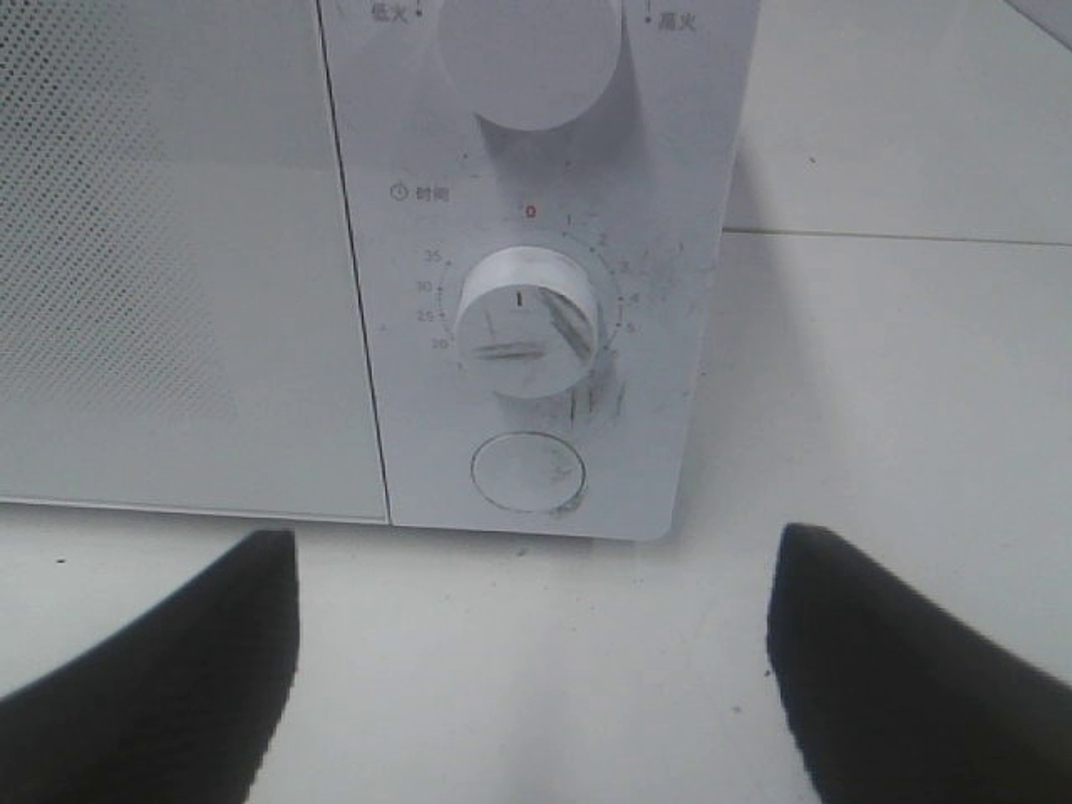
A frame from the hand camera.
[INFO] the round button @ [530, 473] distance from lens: 0.26 m.
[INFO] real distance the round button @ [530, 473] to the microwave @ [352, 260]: 0.09 m.
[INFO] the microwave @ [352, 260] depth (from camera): 0.22 m.
